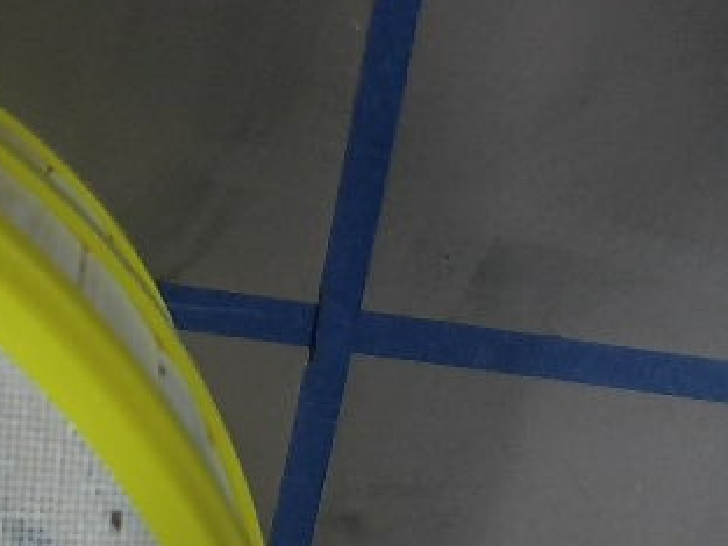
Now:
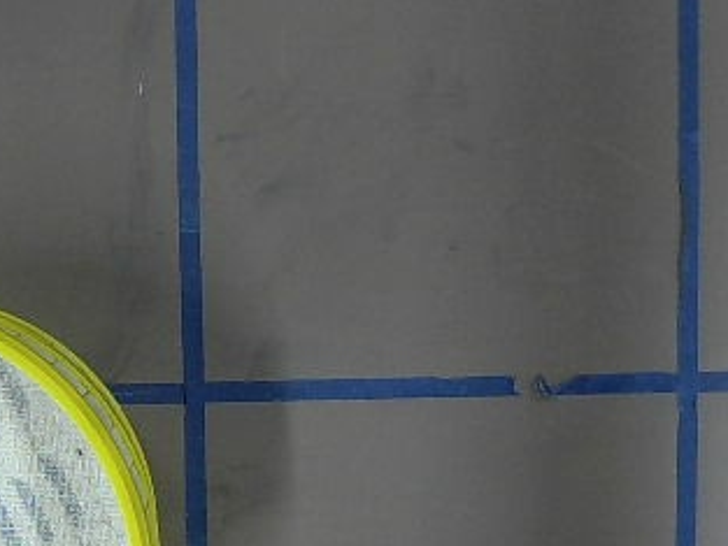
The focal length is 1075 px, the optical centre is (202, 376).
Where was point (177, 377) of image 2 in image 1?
[308, 291]
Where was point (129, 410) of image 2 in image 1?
[195, 343]
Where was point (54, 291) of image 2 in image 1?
[76, 55]
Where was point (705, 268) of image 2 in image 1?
out of view
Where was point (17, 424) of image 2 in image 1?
out of view
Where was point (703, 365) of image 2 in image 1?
out of view
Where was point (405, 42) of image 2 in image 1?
out of view
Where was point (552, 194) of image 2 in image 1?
out of view
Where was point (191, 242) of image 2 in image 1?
out of view
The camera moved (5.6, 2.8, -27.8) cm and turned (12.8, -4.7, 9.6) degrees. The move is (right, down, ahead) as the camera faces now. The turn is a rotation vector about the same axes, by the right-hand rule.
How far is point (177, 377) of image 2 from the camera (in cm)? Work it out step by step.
Match in image 1: (308, 291)
Lens distortion: small
With the camera's turn undone = (308, 291) rotated by (-12.8, 4.7, -9.6) degrees = (403, 507)
Parallax in x = 403 - 177 = 226 px
Pixels from centre = 403 - 202 = 201 px
Depth = (focal length * move right - pixels from centre * move ahead) / parallax = (1075 * 5.6 - 201 * (-27.8)) / 226 = (6020 - (-5587.8)) / 226 = 11607.8 / 226 = 51.4 cm
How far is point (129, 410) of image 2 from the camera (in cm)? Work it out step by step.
Match in image 1: (195, 343)
Lens distortion: small
With the camera's turn undone = (195, 343) rotated by (-12.8, 4.7, -9.6) degrees = (299, 579)
Parallax in x = 299 - 129 = 170 px
Pixels from centre = 299 - 202 = 97 px
Depth = (focal length * move right - pixels from centre * move ahead) / parallax = (1075 * 5.6 - 97 * (-27.8)) / 170 = (6020 - (-2696.6)) / 170 = 8716.6 / 170 = 51.3 cm
